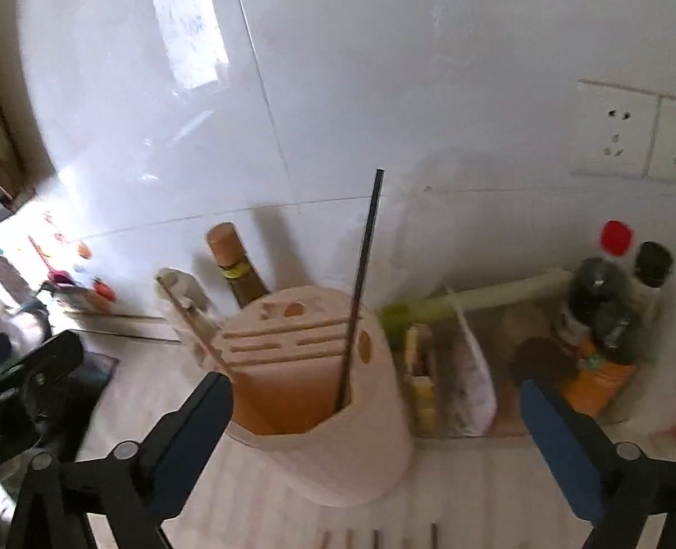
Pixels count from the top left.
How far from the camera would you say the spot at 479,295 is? 0.356 m.
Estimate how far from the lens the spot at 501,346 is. 0.358 m.
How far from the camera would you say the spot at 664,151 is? 0.207 m.
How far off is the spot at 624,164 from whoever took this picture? 0.233 m.
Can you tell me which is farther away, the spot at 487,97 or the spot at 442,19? The spot at 487,97.
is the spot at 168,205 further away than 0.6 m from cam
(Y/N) N.
